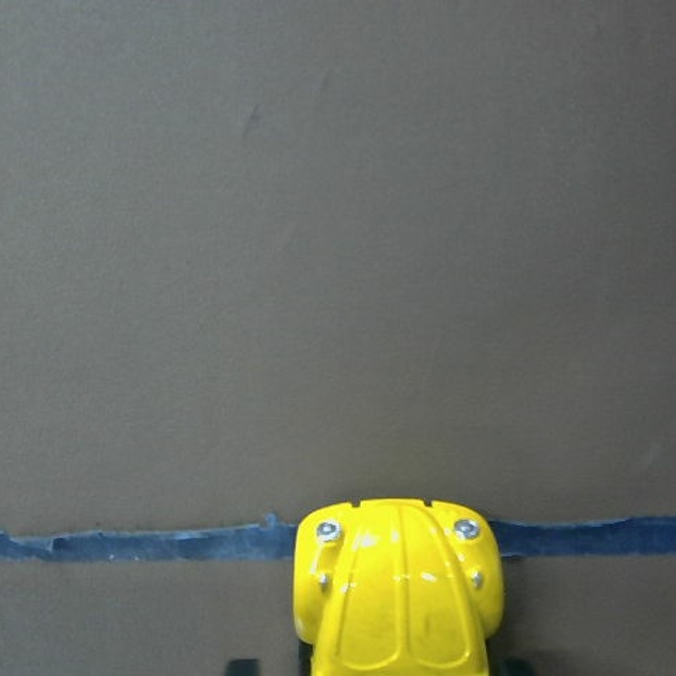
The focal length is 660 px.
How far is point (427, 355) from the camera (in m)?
0.17
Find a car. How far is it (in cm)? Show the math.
Pixel: (399, 585)
Edge pixels: (293, 587), (503, 587)
Apparent size = 503 - 293 = 210 px
Real size ≈ 4.6 cm
Distance from the camera = focal length * real size / apparent size = 660 * 4.6 / 210 = 14.5 cm
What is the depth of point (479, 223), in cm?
16.8
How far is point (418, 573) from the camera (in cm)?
14.1
